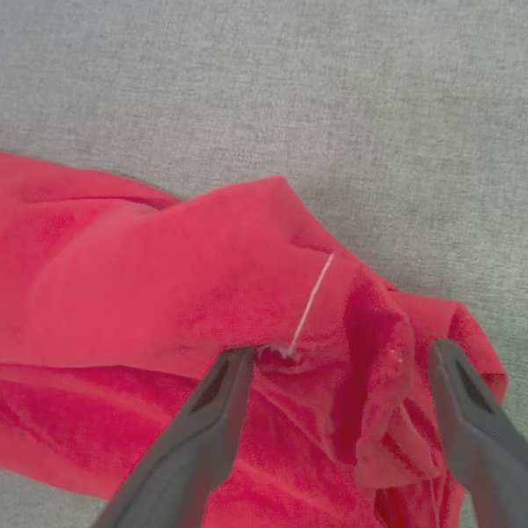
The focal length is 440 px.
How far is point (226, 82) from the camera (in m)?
0.179
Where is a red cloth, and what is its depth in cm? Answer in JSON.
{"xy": [26, 294], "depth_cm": 14.6}
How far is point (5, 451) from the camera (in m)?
0.163
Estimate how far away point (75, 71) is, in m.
0.190
